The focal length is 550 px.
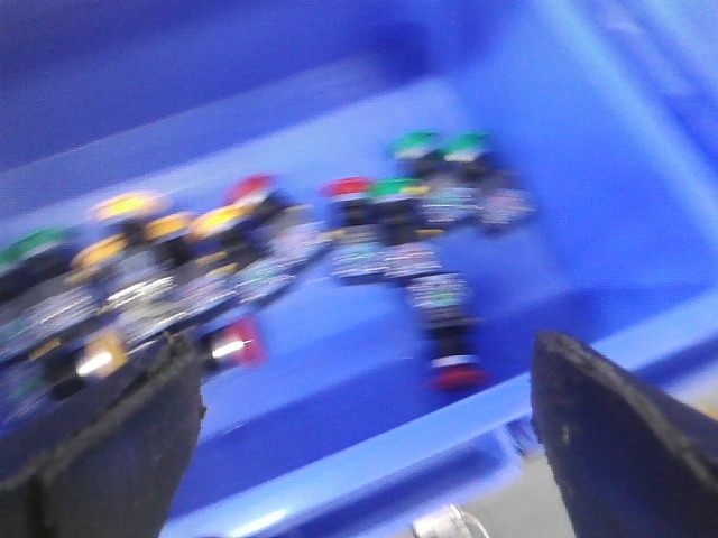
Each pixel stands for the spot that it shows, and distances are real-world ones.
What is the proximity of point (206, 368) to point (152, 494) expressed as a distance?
289 mm

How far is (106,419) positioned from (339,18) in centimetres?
41.3

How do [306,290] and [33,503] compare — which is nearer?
[33,503]

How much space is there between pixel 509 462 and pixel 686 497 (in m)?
0.328

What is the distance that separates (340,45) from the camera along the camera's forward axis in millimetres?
463

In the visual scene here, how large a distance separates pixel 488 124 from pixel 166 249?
0.848ft

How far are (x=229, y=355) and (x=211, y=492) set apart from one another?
8.8 cm

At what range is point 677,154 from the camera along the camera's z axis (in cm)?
26.6

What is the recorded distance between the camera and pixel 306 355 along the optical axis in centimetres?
39.1

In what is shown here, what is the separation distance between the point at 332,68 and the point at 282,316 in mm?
222

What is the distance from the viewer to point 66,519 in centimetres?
6.7

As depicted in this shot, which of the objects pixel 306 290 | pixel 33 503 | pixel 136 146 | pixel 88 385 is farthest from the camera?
pixel 136 146

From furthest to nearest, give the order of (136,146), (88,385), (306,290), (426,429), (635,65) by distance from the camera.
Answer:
1. (136,146)
2. (306,290)
3. (88,385)
4. (635,65)
5. (426,429)

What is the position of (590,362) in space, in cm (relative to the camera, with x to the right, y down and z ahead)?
(3.8, 1.9, 9.1)

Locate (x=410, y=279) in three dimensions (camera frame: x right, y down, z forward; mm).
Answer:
(35, 25, 389)

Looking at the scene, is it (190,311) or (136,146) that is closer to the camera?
(190,311)

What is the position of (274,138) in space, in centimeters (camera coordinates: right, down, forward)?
(-7.1, -8.7, 45.4)

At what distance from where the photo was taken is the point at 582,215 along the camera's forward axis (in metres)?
0.357

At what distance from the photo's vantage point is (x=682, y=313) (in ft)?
0.790

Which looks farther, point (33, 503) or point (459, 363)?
point (459, 363)

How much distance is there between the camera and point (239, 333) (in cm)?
36.6

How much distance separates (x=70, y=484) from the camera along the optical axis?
67mm

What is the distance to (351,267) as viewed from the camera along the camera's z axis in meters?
0.387
